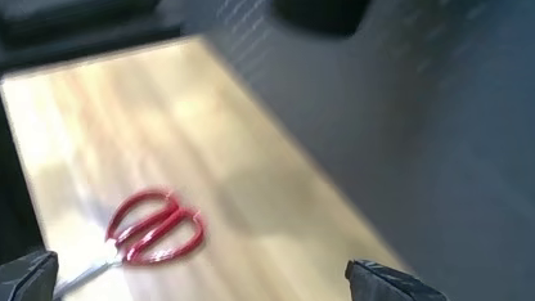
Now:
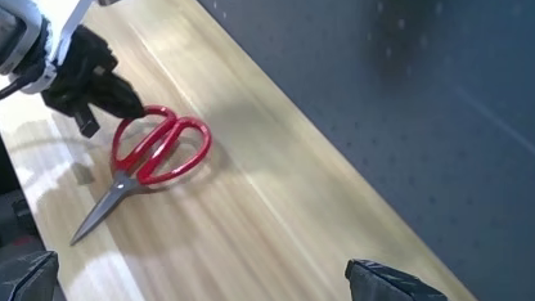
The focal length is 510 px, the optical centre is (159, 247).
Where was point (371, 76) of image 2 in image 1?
[386, 143]
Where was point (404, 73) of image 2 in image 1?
[418, 141]
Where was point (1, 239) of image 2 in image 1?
hidden
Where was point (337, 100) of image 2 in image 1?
[355, 165]
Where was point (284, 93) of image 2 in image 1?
[305, 156]
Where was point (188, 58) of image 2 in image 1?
[211, 122]
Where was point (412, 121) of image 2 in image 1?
[427, 188]
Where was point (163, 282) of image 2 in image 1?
out of view
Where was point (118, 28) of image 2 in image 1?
[146, 94]
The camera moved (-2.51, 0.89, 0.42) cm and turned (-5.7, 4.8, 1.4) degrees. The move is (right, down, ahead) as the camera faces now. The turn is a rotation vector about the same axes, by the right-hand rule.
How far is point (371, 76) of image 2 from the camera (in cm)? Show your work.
Match in image 1: (386, 143)
Lens distortion: small
Without the rotation = (386, 143) rotated by (5.7, -4.8, -1.4) degrees = (338, 88)
Disparity in x = 338 − 371 = -33 px
Pixels from centre = 338 − 159 = 179 px
Depth = (focal length × move right − pixels from centre × move ahead) ÷ disparity = (510 × (-2.51) − 179 × 0.42) ÷ (-33) = (-1280.1 − 75.18) ÷ (-33) = -1355.28 ÷ (-33) = 41.1 cm
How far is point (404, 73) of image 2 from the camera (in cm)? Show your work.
Match in image 1: (418, 141)
Lens distortion: small
Without the rotation = (418, 141) rotated by (5.7, -4.8, -1.4) degrees = (369, 86)
Disparity in x = 369 − 404 = -35 px
Pixels from centre = 369 − 159 = 210 px
Depth = (focal length × move right − pixels from centre × move ahead) ÷ disparity = (510 × (-2.51) − 210 × 0.42) ÷ (-35) = (-1280.1 − 88.2) ÷ (-35) = -1368.3 ÷ (-35) = 39.1 cm
